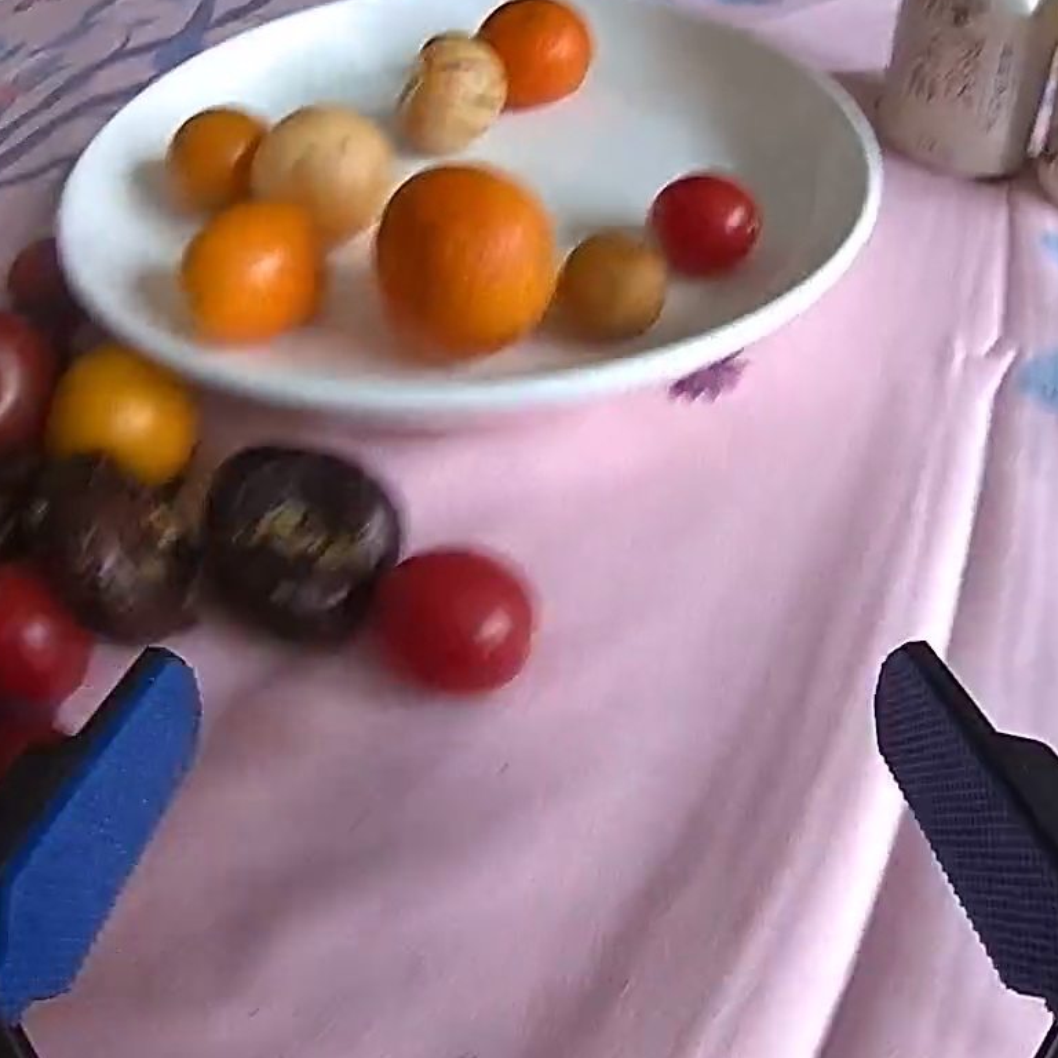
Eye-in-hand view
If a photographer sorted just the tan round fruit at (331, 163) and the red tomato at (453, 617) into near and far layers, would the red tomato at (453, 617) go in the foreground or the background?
The foreground.

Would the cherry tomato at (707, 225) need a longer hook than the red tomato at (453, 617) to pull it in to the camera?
Yes.

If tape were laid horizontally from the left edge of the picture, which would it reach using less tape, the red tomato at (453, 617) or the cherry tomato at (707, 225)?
The red tomato.

